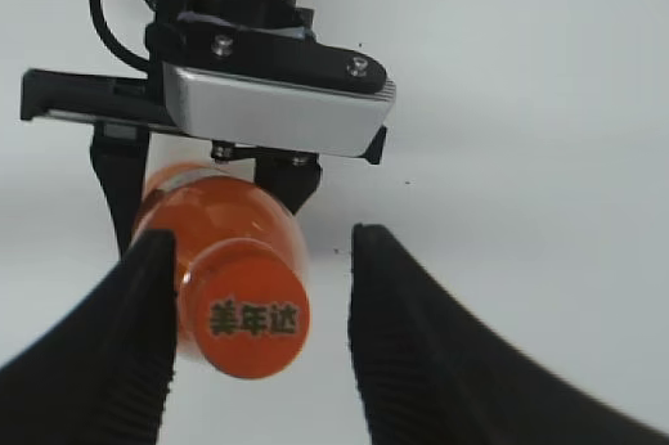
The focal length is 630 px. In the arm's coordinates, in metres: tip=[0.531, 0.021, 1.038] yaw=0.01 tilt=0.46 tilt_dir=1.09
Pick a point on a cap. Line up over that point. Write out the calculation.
Cap: pixel (242, 323)
Spot straight below the gripper: (207, 220)
Gap right in the image ≈ 0.003 m
Gap up in the image ≈ -0.021 m
Image right, in the arm's axes = (cos(yaw), sin(yaw)) = (cos(0.01), sin(0.01)) = (1.000, 0.010)
Image up, in the arm's axes = (-sin(yaw), cos(yaw)) = (-0.010, 1.000)
Move = gap right * image right + gap up * image up = 0.003 * (1.000, 0.010) + (-0.021) * (-0.010, 1.000) = (0.003, -0.021) m
Target = tip + move = (0.531, 0.021) + (0.003, -0.021) = (0.534, 0.000) m
Length of the move = sqrt(0.003^2 + (-0.021)^2) = 0.021 m
Already lined up (within 0.02 m)? 0.021 >= 0.02, so no
